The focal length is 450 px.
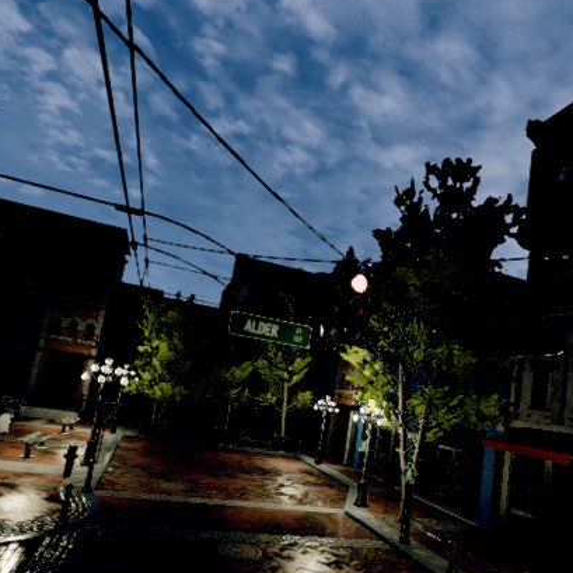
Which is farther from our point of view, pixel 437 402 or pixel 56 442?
pixel 56 442

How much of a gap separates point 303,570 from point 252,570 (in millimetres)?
1099

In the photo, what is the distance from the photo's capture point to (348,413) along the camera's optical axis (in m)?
27.0

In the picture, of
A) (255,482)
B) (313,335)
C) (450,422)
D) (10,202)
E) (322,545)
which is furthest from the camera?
(313,335)

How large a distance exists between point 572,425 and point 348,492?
29.3 feet

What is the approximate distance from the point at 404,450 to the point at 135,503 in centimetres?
823

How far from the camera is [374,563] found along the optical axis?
9.61 meters

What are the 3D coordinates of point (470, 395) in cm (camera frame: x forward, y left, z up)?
(1293, -554, -331)

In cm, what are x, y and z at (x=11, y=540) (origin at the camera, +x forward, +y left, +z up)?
(820, 517, -481)

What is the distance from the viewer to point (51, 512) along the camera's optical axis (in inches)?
400

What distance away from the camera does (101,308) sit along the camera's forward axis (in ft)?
96.5

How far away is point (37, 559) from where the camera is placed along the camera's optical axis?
760 centimetres

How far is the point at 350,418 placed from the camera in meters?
25.7

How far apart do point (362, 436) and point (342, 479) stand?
14.3 ft

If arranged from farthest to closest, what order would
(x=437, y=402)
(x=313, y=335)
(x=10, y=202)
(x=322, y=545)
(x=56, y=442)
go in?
(x=313, y=335)
(x=10, y=202)
(x=56, y=442)
(x=437, y=402)
(x=322, y=545)

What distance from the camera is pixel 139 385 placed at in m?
24.4

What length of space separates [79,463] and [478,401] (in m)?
13.5

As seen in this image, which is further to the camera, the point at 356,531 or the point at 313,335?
the point at 313,335

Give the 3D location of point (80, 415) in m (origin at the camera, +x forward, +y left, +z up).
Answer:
(27.00, 12.40, -7.91)

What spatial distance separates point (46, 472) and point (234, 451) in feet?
40.3

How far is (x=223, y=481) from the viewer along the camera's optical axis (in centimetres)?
1619

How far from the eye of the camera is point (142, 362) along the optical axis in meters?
25.5

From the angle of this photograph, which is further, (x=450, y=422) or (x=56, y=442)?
(x=56, y=442)
